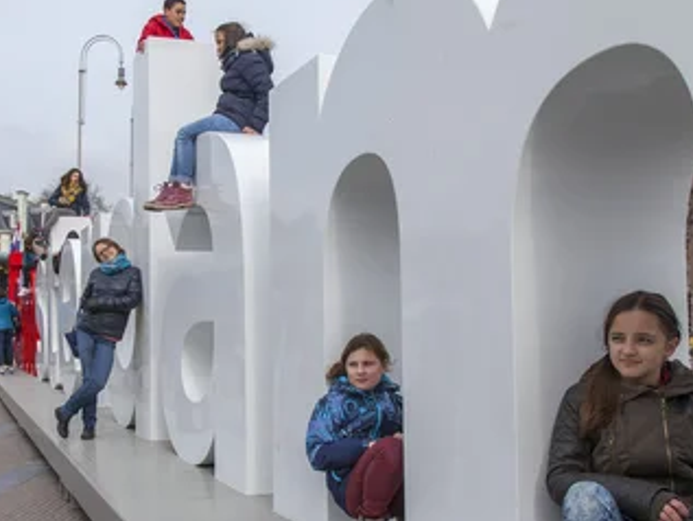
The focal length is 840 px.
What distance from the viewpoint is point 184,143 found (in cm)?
603

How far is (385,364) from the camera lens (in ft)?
12.5

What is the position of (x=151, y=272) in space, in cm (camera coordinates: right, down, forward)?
(-159, 10, 670)

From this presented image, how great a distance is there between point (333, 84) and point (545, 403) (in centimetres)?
190

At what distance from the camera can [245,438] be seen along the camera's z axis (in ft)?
15.9

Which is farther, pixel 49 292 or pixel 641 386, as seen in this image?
pixel 49 292

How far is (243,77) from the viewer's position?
245 inches

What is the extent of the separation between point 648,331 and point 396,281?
186 cm

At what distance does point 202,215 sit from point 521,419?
3.75 metres

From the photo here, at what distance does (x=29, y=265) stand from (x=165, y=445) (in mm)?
11322

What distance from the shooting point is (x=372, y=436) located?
3.75 m

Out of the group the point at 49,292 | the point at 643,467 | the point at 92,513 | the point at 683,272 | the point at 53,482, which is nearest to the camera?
the point at 643,467

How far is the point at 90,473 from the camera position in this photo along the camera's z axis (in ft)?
16.9

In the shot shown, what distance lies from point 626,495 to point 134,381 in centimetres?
552

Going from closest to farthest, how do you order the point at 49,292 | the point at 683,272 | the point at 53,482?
the point at 683,272, the point at 53,482, the point at 49,292

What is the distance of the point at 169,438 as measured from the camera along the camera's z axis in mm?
6489

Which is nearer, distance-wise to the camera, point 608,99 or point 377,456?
point 608,99

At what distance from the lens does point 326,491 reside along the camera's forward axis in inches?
154

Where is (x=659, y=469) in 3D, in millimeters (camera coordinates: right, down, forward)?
(860, 583, 2428)

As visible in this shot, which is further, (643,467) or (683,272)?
(683,272)

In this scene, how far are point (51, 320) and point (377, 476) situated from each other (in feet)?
33.7

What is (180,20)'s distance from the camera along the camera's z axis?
24.6 ft

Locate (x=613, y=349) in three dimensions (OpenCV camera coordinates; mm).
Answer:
(787, 267, 2608)
